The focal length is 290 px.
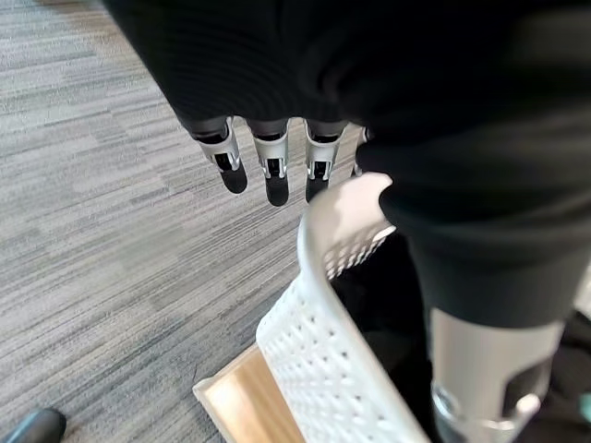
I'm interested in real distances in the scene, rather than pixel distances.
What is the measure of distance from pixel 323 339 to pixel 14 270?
2.110 feet

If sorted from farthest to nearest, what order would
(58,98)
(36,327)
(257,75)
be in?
(58,98)
(36,327)
(257,75)

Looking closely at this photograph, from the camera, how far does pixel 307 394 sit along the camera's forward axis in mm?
148

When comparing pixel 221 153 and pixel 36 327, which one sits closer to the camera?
pixel 221 153

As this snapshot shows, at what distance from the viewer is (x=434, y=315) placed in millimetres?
66

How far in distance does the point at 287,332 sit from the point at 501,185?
0.12 meters

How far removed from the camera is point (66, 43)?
0.71 meters

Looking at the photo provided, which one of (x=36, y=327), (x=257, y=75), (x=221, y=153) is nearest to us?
(x=257, y=75)

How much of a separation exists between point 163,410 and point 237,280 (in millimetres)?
259

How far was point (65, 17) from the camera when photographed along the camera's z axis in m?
0.75

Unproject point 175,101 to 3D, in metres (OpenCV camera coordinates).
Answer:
(-0.034, -0.037, 0.079)

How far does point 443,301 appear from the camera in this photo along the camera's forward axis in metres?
0.06

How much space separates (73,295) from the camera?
0.51 m

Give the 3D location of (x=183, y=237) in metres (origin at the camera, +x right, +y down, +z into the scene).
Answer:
(-0.253, 0.000, 0.618)

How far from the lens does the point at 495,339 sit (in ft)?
0.19

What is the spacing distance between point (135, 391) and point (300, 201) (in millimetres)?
533

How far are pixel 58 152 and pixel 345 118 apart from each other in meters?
0.77

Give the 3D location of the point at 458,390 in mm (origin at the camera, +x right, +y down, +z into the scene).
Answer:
(38, 37, 69)

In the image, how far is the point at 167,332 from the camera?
535 mm

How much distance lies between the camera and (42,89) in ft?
2.13

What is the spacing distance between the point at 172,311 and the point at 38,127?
500mm

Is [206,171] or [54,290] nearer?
[54,290]
